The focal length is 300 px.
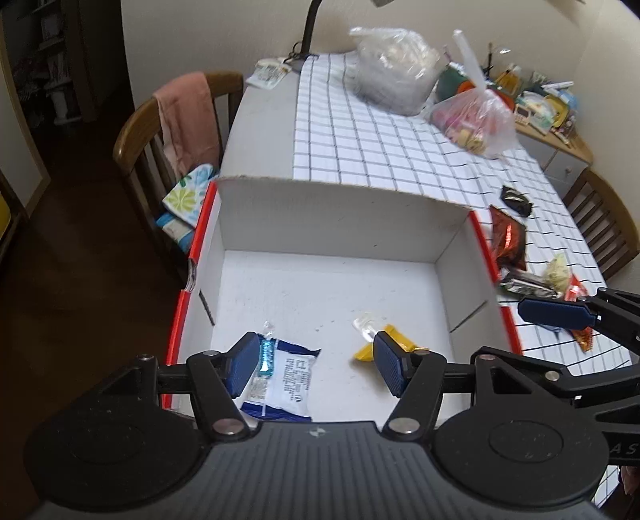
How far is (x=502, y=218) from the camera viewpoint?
1.327ft

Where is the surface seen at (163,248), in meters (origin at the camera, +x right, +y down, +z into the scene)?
(-0.384, -0.045, 0.679)

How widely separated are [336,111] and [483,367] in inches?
25.14

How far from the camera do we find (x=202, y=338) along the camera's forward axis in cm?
24.7

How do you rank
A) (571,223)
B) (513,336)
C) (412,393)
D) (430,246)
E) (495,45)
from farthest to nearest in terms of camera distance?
(495,45)
(571,223)
(430,246)
(513,336)
(412,393)

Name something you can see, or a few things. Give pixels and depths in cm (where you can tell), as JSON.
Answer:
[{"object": "blue-wrapped candy", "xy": [266, 356]}, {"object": "white-and-blue packet", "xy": [286, 382], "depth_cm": 26.0}, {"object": "pink towel", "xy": [188, 120], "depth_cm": 61.2}, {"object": "yellow packet", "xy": [401, 338]}]

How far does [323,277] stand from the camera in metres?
0.351

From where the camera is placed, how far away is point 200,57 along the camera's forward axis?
77.1 centimetres

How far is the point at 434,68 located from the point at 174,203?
2.317ft

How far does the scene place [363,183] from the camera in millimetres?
463

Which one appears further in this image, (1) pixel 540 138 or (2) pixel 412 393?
(1) pixel 540 138

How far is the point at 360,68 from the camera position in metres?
0.601

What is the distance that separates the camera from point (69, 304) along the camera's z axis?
95.0 centimetres

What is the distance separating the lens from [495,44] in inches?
29.12

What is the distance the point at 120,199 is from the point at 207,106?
1.021 m

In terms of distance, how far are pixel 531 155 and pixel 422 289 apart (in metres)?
0.904

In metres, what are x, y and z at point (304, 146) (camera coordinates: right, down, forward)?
(-0.021, -0.209, 0.494)
